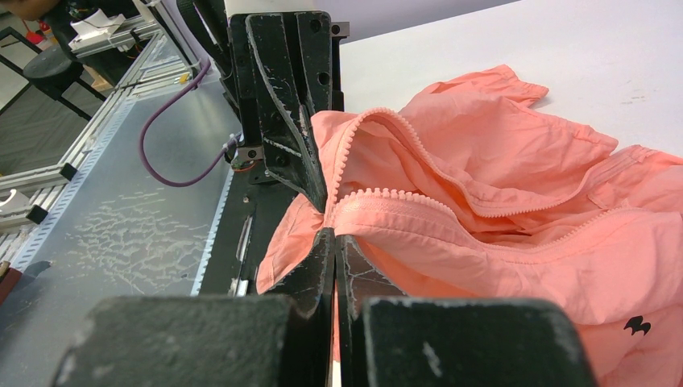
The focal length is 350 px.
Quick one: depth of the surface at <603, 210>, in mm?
approximately 338 millimeters
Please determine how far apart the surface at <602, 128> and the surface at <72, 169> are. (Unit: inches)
approximately 36.3 inches
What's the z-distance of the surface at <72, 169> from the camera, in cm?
approximately 70.8 centimeters
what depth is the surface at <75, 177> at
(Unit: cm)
approximately 70.3 centimeters
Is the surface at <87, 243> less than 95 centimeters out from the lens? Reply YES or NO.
YES
